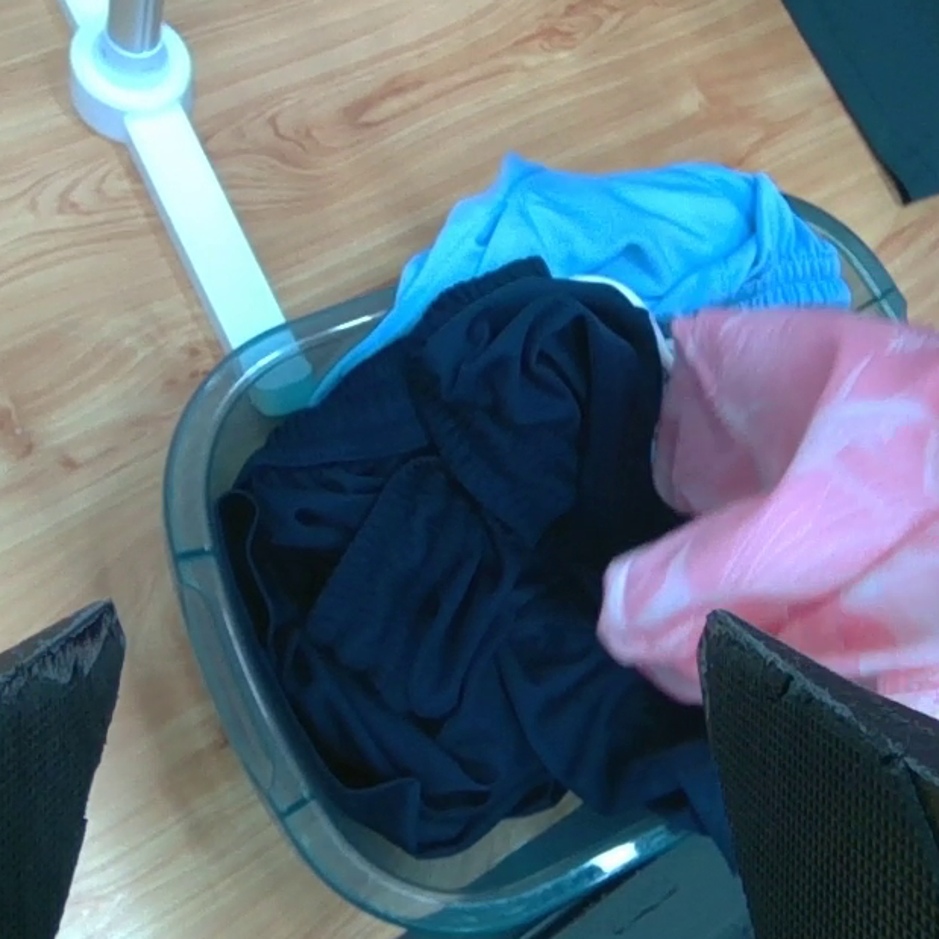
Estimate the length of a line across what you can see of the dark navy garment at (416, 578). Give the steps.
Real size ≈ 16.0 cm
Endpoints: (248, 602), (628, 549)
Apparent size = √((628 - 248)² + (602 - 549)²) = 384 px
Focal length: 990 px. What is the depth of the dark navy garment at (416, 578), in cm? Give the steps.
Distance from the camera = focal length × real size / apparent size = 990 × 16.0 / 384 = 41.2 cm
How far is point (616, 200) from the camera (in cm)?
42.6
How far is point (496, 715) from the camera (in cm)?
40.1
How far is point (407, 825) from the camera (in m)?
0.400
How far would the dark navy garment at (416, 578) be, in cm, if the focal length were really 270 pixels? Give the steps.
Distance from the camera = focal length × real size / apparent size = 270 × 16.0 / 384 = 11.2 cm
